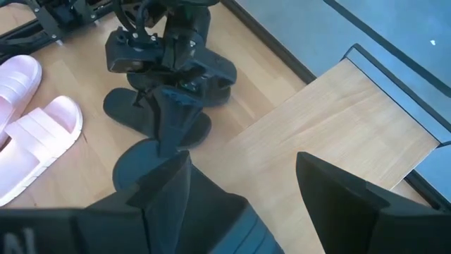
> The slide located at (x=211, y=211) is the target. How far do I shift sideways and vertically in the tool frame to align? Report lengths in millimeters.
It's 28 millimeters to the left and 129 millimeters down in the gripper's frame.
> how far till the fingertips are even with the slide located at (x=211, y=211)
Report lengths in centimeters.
Around 11.7 centimeters to go.
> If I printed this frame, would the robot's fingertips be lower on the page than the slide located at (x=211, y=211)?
No.
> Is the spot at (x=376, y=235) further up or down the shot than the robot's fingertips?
The spot at (x=376, y=235) is further down in the shot.
